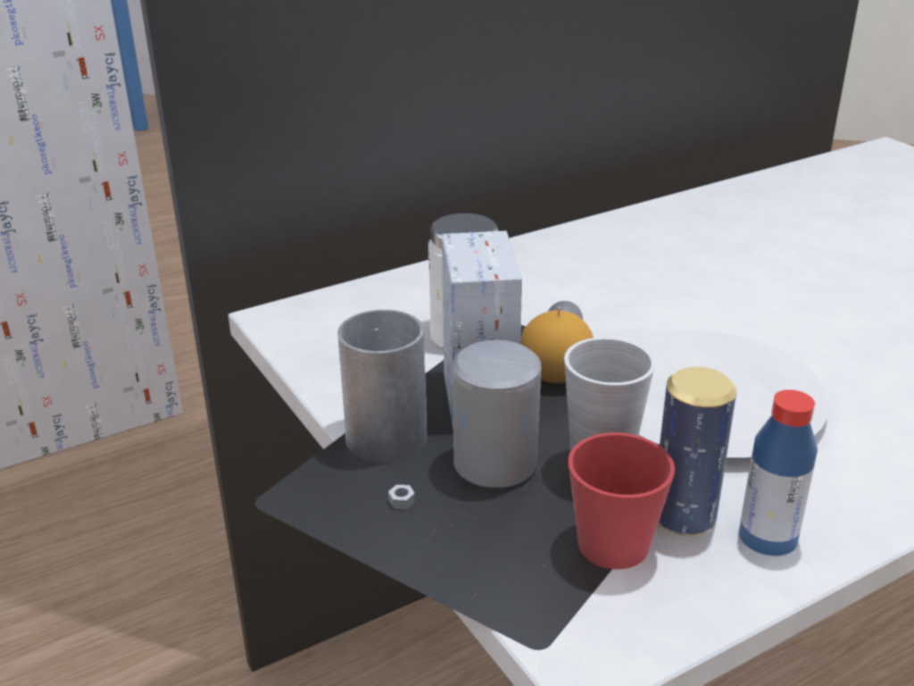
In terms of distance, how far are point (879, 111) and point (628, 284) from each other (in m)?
2.694

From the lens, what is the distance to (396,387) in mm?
885

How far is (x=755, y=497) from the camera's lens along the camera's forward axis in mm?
800

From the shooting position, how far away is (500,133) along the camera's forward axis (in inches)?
54.23

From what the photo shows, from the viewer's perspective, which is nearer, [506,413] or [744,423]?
[506,413]

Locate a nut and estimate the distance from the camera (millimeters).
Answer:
(402, 497), 866 millimeters

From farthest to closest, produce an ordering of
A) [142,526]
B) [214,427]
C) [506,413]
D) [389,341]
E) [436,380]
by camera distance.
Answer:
[142,526] > [214,427] > [436,380] > [389,341] > [506,413]

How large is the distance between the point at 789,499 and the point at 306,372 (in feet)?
1.622

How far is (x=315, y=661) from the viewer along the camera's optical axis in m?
1.604

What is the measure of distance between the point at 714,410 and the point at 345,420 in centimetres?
33.2

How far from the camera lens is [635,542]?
787mm

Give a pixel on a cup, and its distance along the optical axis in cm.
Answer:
(605, 398), 83.5 cm

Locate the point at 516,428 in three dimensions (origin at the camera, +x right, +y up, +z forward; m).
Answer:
(0.049, -0.071, 0.857)

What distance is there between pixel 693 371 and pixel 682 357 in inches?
10.31

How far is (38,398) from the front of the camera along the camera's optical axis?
199.7cm

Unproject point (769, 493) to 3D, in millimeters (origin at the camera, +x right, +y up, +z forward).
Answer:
(239, -115, 788)

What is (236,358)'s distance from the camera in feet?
4.330

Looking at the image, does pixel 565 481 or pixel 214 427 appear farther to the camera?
pixel 214 427

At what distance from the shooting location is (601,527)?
0.779 metres
